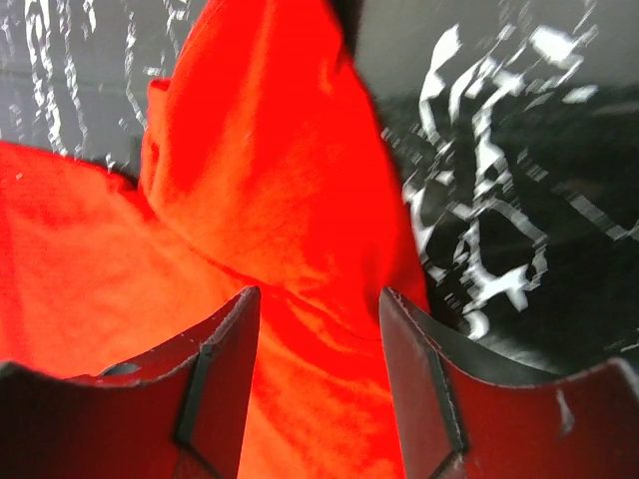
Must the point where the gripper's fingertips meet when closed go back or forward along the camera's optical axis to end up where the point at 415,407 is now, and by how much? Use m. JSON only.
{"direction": "back", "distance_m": 0.054}

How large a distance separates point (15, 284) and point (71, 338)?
131 mm

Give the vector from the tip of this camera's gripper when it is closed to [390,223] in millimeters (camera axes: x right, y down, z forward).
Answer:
(28, -28, 5)

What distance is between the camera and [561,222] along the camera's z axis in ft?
0.402

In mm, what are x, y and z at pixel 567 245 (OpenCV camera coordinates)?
(77, 1, 123)

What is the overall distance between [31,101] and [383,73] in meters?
0.325

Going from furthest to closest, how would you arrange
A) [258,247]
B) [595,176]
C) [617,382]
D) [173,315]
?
[173,315]
[258,247]
[595,176]
[617,382]

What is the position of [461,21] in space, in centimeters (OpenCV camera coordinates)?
(4.6, -7.3, 12.8)

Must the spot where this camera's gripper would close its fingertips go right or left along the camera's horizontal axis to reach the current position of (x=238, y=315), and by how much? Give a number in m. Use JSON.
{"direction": "left", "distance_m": 0.023}

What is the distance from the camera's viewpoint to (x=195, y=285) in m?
0.238

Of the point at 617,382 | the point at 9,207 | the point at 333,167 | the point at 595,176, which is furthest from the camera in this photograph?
the point at 9,207

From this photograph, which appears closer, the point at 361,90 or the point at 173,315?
the point at 361,90

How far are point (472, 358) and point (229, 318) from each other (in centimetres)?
6.3

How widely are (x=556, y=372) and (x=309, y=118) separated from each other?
0.132 metres

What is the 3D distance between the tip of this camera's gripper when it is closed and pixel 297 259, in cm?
3.2

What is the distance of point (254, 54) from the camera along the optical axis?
0.524 ft

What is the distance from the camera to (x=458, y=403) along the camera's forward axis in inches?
2.56

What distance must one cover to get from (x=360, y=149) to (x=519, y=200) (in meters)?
0.061

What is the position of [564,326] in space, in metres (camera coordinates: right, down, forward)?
(0.080, 0.027, 0.128)

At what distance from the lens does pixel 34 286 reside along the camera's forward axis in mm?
401

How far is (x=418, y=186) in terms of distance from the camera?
0.483ft

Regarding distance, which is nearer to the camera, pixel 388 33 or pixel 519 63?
pixel 519 63

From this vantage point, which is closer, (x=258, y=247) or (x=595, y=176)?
(x=595, y=176)

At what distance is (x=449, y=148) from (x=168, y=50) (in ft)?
0.548

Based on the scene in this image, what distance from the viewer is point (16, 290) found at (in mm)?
437

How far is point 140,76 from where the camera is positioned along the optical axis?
0.761ft

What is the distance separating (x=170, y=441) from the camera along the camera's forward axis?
0.063 m
